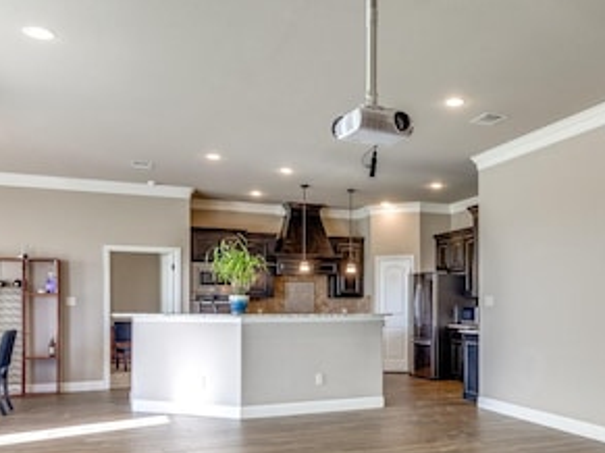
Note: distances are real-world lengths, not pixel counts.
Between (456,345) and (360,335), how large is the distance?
10.3 ft

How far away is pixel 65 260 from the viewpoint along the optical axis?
8.89 meters

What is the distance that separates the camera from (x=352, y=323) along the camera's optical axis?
698cm

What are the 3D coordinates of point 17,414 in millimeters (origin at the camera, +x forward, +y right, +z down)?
(6938, -3044, 2075)

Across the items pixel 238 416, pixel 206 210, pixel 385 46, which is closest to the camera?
pixel 385 46

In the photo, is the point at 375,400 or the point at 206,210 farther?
the point at 206,210

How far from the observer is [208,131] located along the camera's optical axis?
6.45 m

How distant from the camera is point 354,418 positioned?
6.19 meters

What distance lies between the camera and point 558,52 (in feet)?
13.8

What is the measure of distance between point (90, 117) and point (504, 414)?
4989 millimetres

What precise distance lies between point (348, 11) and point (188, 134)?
124 inches

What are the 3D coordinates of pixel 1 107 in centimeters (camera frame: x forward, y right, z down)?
(583, -252, -97)

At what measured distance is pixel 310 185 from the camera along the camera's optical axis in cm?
911

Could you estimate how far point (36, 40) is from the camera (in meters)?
4.37

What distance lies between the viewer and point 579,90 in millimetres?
4866

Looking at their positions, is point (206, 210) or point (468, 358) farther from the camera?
point (206, 210)

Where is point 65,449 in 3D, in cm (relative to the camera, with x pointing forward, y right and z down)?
(513, -191, 184)

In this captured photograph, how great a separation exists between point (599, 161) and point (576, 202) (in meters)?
0.43

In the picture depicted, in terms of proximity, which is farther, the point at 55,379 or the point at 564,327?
the point at 55,379

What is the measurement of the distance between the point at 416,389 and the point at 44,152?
17.9ft

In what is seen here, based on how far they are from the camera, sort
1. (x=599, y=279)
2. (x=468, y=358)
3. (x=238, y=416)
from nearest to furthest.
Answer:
(x=599, y=279), (x=238, y=416), (x=468, y=358)

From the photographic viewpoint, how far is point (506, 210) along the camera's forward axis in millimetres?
6522

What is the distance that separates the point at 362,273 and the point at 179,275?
3168 millimetres
